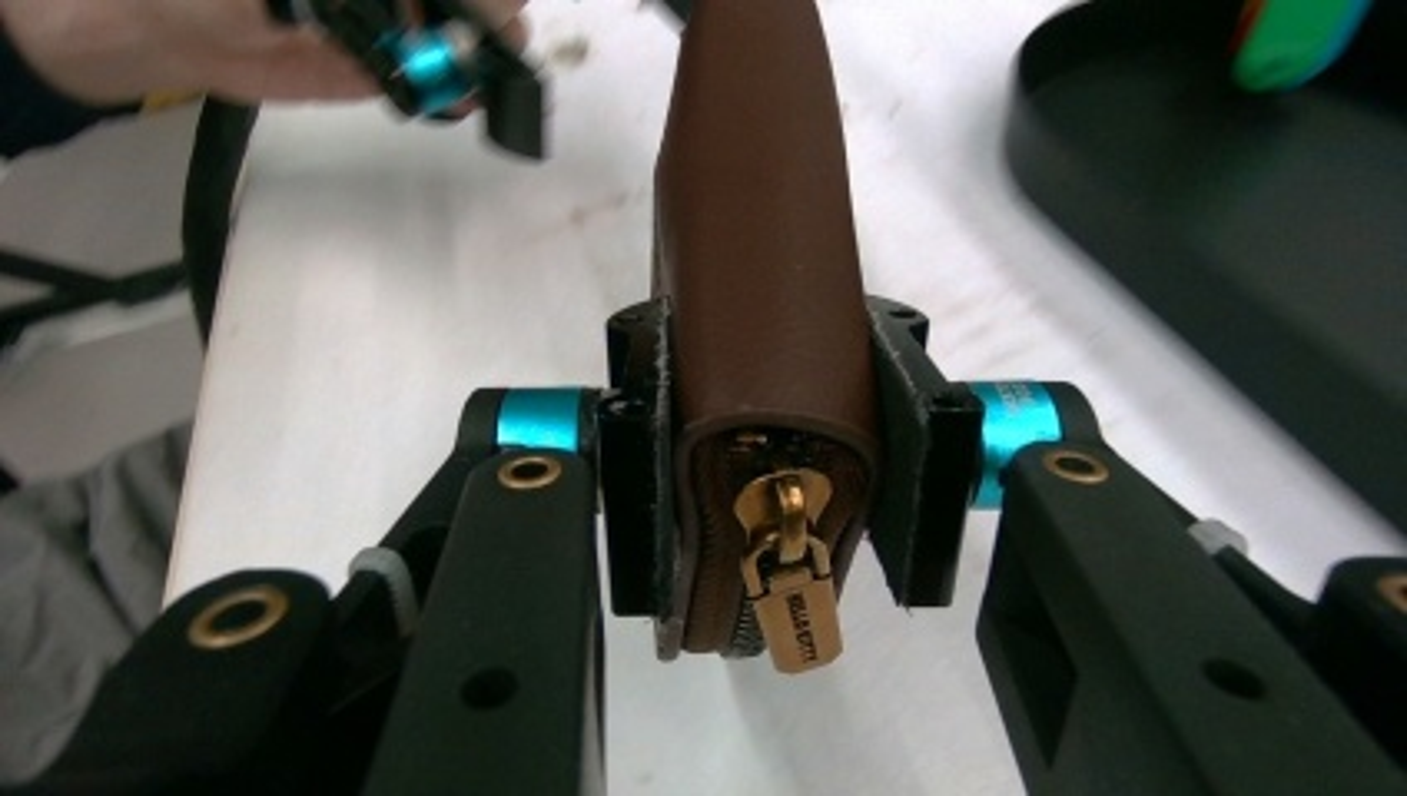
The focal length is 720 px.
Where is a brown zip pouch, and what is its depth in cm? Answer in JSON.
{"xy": [758, 290], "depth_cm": 9.6}
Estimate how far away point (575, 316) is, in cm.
24.3
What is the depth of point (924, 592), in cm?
9.0
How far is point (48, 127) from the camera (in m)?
0.277
